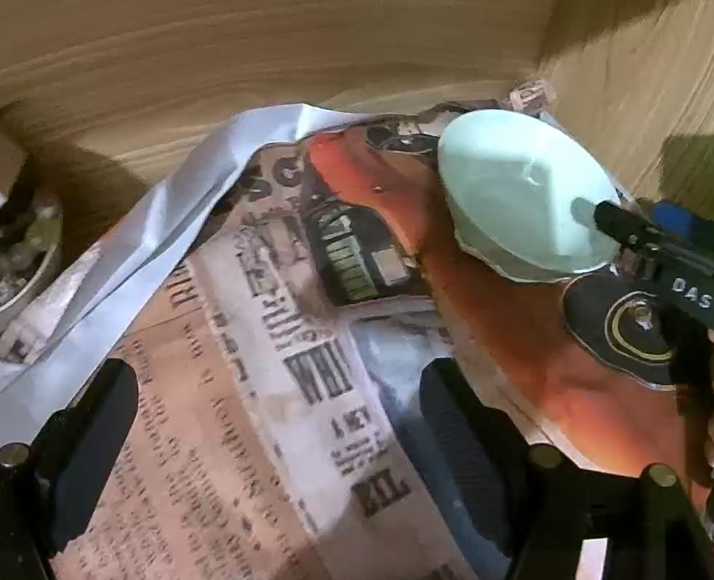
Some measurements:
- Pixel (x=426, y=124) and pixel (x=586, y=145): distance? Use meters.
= 0.150
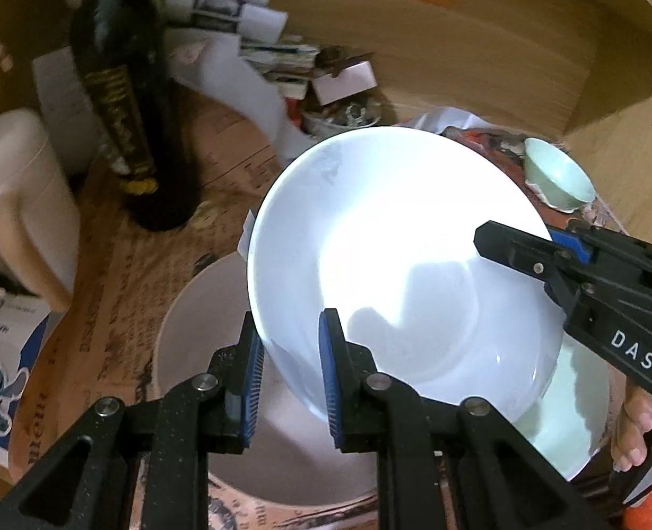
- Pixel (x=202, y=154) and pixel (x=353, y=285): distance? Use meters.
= 0.199
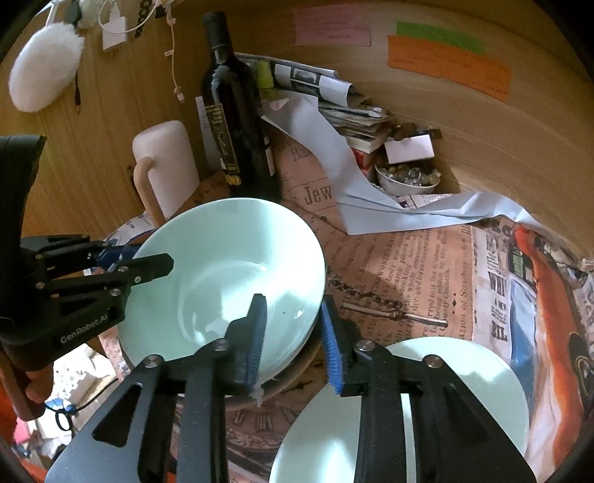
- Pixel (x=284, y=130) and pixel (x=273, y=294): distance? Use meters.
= 0.216
